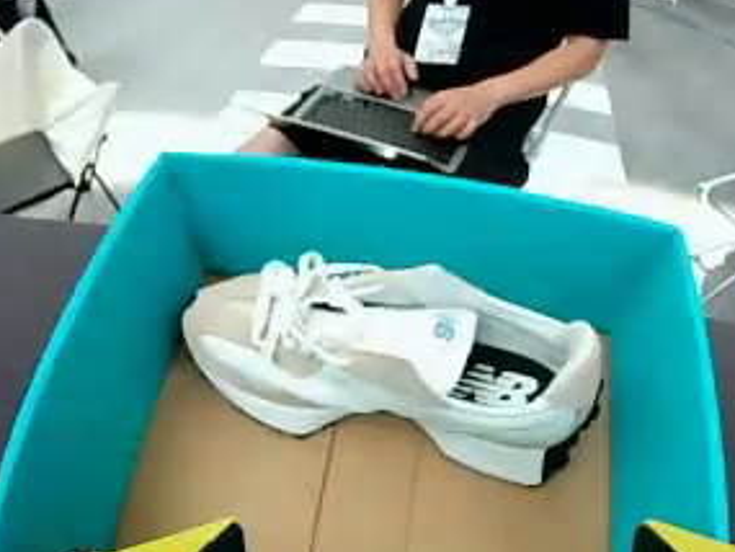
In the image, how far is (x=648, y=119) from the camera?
2.014m

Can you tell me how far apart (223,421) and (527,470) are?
223 mm

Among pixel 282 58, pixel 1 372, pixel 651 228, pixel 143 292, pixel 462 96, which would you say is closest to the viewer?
pixel 651 228

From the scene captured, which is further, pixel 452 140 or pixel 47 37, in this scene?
pixel 47 37

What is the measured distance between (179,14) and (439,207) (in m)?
2.873

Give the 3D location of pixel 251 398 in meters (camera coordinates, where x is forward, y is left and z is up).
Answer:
(0.363, 0.081, -0.083)

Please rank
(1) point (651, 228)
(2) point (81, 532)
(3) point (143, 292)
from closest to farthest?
1. (2) point (81, 532)
2. (1) point (651, 228)
3. (3) point (143, 292)

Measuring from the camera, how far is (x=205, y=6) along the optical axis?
2.656 m

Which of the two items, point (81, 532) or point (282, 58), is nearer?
point (81, 532)

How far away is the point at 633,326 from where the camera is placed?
375 mm

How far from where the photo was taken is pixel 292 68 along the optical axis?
2.188 m

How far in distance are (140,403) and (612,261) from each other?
1.182 ft

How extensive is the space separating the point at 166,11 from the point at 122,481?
299.3 cm

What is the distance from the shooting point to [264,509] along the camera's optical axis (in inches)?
13.56

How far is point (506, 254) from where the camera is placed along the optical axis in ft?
1.254

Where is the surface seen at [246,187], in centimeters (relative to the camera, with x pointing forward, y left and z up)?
(37.8, 8.7, 6.4)

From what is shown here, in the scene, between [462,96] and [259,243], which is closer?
[259,243]

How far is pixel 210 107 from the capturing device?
2.027 meters

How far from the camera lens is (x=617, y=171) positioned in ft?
5.826

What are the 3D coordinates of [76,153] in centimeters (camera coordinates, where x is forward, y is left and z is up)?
(124.4, 76.1, 33.0)

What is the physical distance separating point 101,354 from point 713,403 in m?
0.365

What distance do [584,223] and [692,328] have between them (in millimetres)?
103

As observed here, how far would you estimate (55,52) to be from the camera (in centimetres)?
126.7
